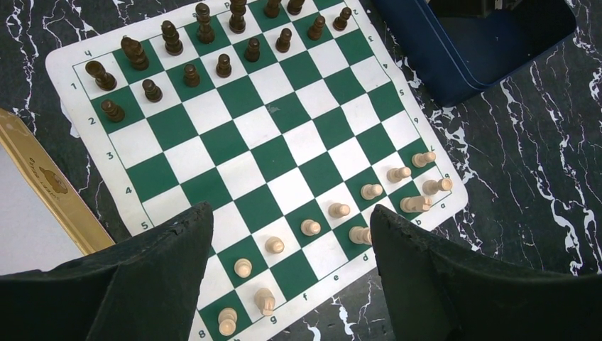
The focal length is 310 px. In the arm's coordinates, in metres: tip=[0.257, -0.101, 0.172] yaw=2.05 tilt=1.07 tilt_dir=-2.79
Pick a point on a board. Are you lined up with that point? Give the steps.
Board: at (266, 142)
Spot straight below the gripper: (256, 219)
Gap right in the picture ≈ 0.009 m
Gap up in the picture ≈ 0.078 m
Picture right, in the arm's axes = (cos(yaw), sin(yaw)) = (cos(2.05), sin(2.05)) = (-0.461, 0.887)
Picture up, in the arm's axes = (-sin(yaw), cos(yaw)) = (-0.887, -0.461)
Move = gap right × picture right + gap up × picture up = 0.009 × (-0.461, 0.887) + 0.078 × (-0.887, -0.461) = (-0.073, -0.028) m
Goal = tip + move = (0.257, -0.101) + (-0.073, -0.028) = (0.184, -0.129) m
Length of the move = √((-0.073)² + (-0.028)²) = 0.078 m
Lined up (within 0.02 m)? 0.078 ≥ 0.02, so no
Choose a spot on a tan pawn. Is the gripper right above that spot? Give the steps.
Tan pawn: at (433, 186)
Spot straight below the gripper: (256, 219)
Gap right in the picture ≈ 0.193 m
Gap up in the picture ≈ 0.037 m
Picture right, in the arm's axes = (cos(yaw), sin(yaw)) = (cos(2.05), sin(2.05)) = (-0.461, 0.887)
Picture up, in the arm's axes = (-sin(yaw), cos(yaw)) = (-0.887, -0.461)
Move = gap right × picture right + gap up × picture up = 0.193 × (-0.461, 0.887) + 0.037 × (-0.887, -0.461) = (-0.122, 0.154) m
Goal = tip + move = (0.257, -0.101) + (-0.122, 0.154) = (0.135, 0.053) m
Length of the move = √((-0.122)² + 0.154²) = 0.196 m
Lined up (within 0.02 m)? 0.196 ≥ 0.02, so no
